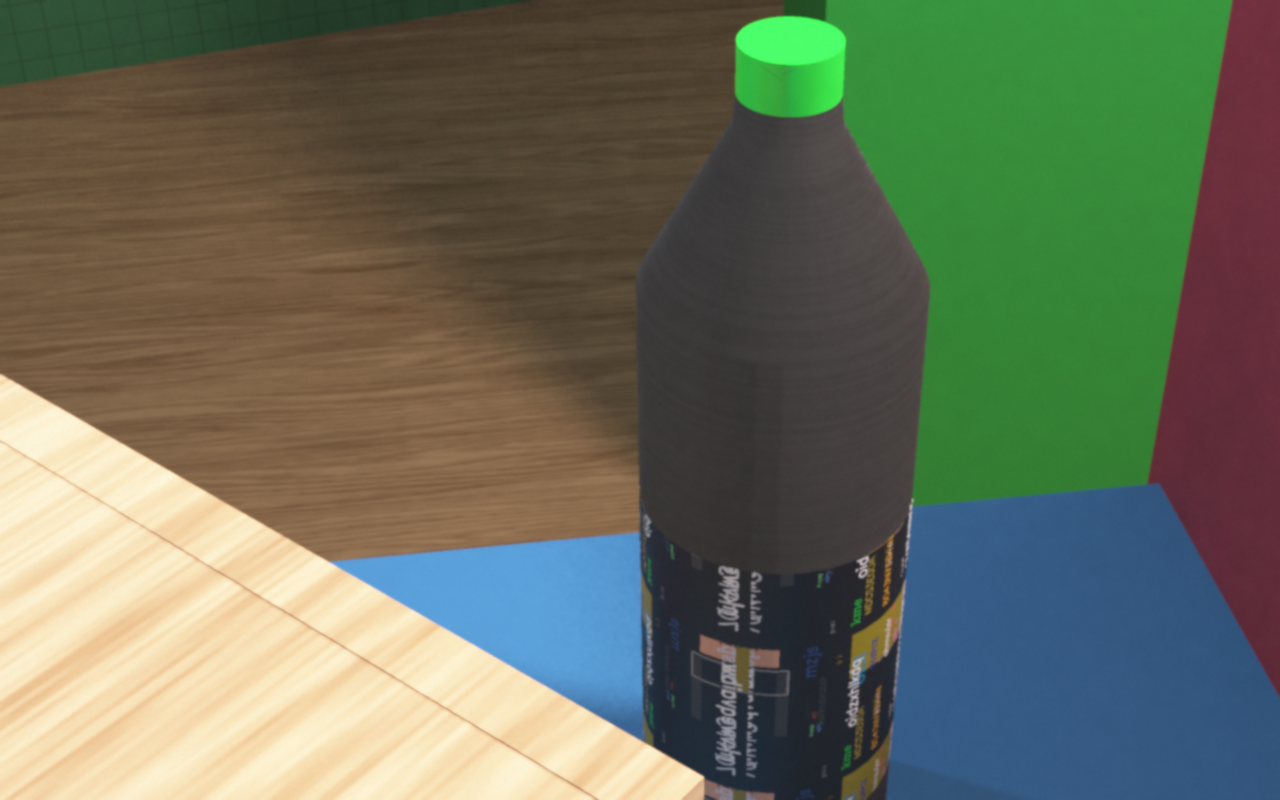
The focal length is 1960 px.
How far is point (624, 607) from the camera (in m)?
0.82
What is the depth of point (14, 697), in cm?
40.8
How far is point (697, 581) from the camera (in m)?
0.61
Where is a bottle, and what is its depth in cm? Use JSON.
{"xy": [778, 442], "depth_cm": 56.7}
